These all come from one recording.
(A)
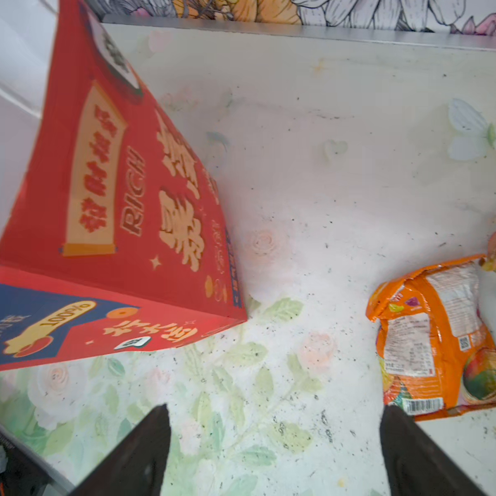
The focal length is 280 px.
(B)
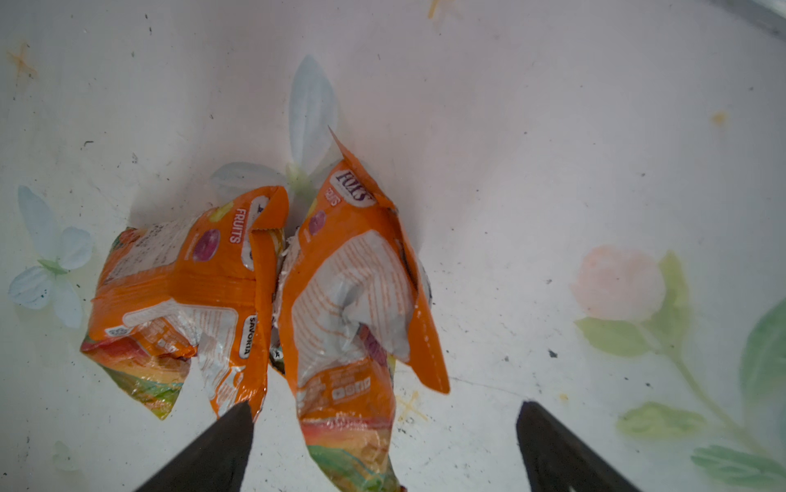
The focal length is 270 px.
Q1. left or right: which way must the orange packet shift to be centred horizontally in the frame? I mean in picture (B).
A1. right

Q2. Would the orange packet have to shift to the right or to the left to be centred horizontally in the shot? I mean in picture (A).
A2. left

